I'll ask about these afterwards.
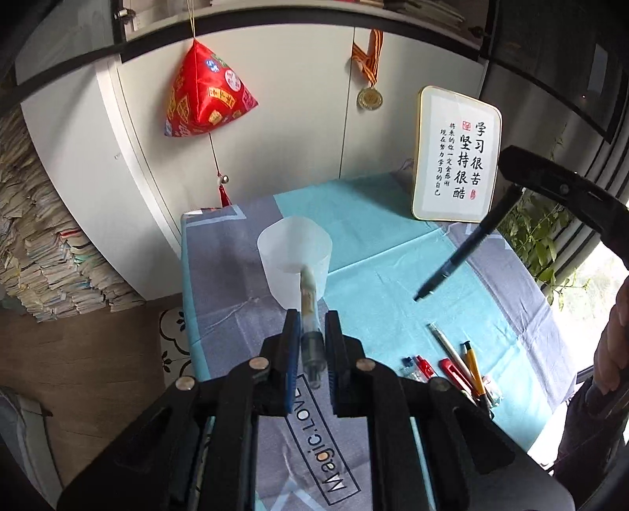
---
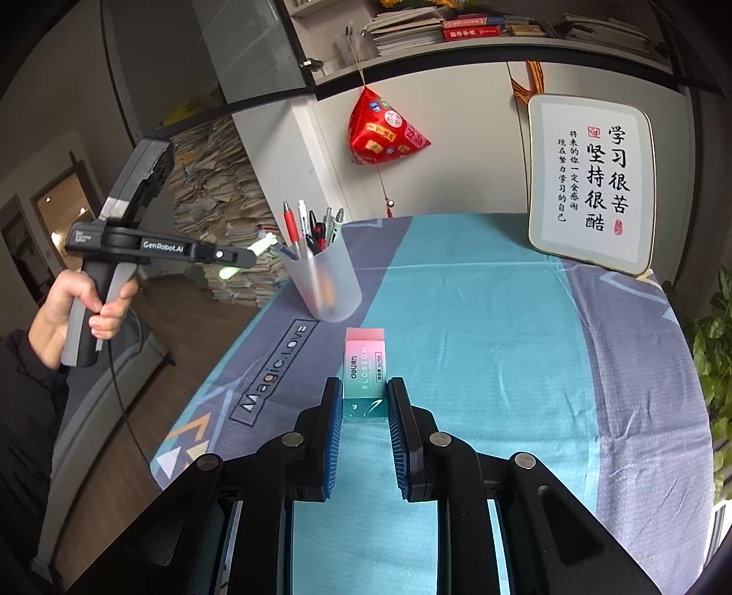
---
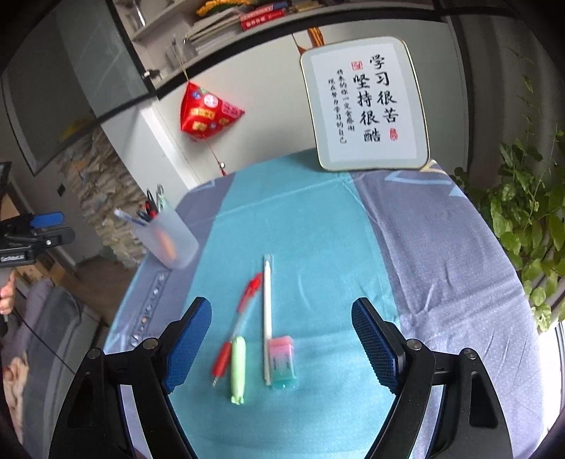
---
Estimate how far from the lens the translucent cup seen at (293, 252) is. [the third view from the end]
244 mm
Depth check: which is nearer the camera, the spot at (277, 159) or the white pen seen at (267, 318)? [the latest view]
the white pen seen at (267, 318)
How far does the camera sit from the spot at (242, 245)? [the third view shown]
307 mm
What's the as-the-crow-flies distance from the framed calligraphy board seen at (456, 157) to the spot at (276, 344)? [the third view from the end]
422 mm
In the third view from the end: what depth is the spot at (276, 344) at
90 mm
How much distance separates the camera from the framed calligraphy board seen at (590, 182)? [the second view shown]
251 mm
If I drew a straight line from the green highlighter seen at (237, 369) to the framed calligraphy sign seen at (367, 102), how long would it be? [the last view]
394 mm
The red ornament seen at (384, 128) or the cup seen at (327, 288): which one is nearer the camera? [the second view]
the cup
